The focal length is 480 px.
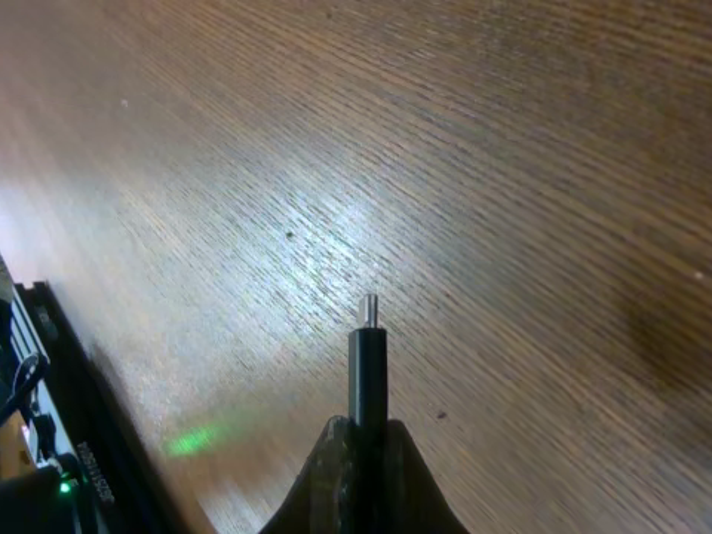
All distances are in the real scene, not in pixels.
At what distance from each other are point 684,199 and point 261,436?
0.169 meters

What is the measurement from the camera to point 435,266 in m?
0.129

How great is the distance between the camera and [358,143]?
0.145 metres

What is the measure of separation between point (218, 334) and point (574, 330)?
154 mm

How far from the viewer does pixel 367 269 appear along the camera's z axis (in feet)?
0.481

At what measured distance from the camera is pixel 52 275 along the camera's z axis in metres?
0.387

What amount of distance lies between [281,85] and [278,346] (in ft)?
0.309

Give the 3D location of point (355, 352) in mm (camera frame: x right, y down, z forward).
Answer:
(0, 17, 96)

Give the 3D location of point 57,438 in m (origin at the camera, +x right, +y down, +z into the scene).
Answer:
(-0.188, 0.108, 0.309)

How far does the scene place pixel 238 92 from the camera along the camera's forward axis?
186 mm

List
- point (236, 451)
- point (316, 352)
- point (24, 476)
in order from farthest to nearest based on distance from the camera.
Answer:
point (24, 476), point (236, 451), point (316, 352)

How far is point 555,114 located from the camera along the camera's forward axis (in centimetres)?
10.3

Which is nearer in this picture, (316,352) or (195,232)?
(316,352)

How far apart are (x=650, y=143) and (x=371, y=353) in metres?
0.068

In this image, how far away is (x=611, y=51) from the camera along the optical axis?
0.094 m

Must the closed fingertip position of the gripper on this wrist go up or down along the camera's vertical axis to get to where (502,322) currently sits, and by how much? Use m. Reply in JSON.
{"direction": "up", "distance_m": 0.021}

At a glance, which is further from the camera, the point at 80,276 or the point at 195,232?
the point at 80,276

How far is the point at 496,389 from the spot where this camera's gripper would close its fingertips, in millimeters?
40

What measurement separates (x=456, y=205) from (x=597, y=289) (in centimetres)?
4.0

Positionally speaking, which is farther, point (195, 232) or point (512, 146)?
point (195, 232)

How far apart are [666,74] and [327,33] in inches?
3.87

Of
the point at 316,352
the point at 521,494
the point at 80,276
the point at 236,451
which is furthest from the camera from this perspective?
the point at 80,276

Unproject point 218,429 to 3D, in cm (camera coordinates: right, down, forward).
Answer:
(-6.2, 7.4, 22.2)

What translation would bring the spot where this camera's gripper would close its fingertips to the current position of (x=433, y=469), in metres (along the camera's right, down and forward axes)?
(0.018, 0.023, 0.041)

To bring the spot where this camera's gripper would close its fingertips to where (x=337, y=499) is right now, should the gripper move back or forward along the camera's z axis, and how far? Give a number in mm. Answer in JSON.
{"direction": "back", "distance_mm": 32}

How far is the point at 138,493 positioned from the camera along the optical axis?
281 millimetres

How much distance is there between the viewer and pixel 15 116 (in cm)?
41.7
